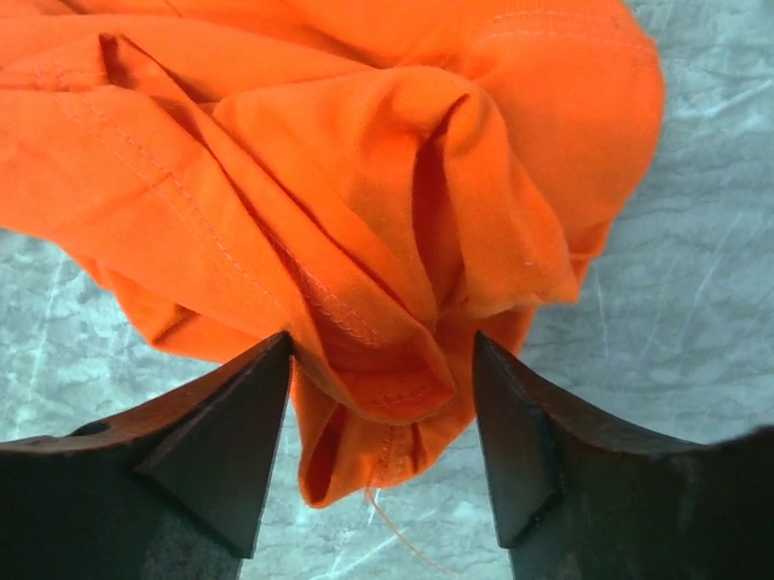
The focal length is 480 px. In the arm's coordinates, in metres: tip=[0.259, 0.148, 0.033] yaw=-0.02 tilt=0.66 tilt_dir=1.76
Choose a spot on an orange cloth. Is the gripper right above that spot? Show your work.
Orange cloth: at (375, 178)
Going straight down, the gripper lands at: (379, 346)
Gap right in the picture ≈ 0.005 m
Gap up in the picture ≈ 0.051 m
Picture right, in the arm's axes = (cos(yaw), sin(yaw)) = (cos(-0.02), sin(-0.02)) = (1.000, -0.020)
Picture up, in the arm's axes = (-sin(yaw), cos(yaw)) = (0.020, 1.000)
Move = gap right * picture right + gap up * picture up = 0.005 * (1.000, -0.020) + 0.051 * (0.020, 1.000) = (0.006, 0.051) m
Goal = tip + move = (0.259, 0.148) + (0.006, 0.051) = (0.265, 0.199) m
Length of the move = sqrt(0.006^2 + 0.051^2) = 0.051 m
Lined up (within 0.02 m)? 0.051 >= 0.02, so no
